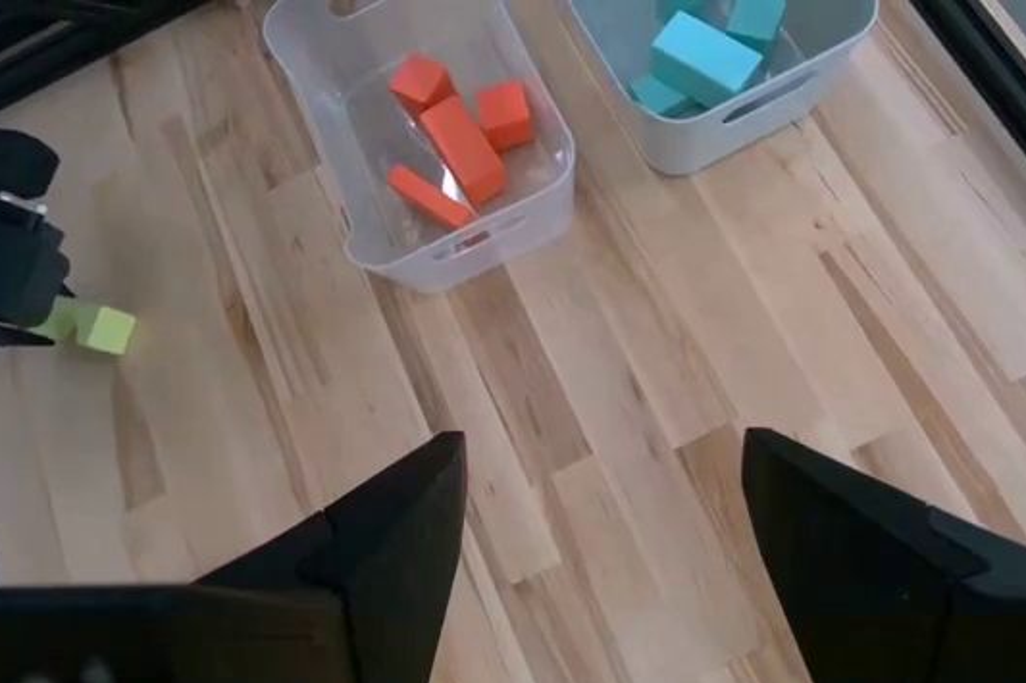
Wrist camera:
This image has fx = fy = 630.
Pulling a string tight with the cyan block located at 705,64 as the anchor and the red-orange rectangular block located at 474,162 as the far end, which way does it stretch in the image, right or left?
left
Leave the leftmost of the two items and take the other. Which one gets taken, the red-orange rectangular block located at 474,162 or the cyan block located at 705,64?
the cyan block
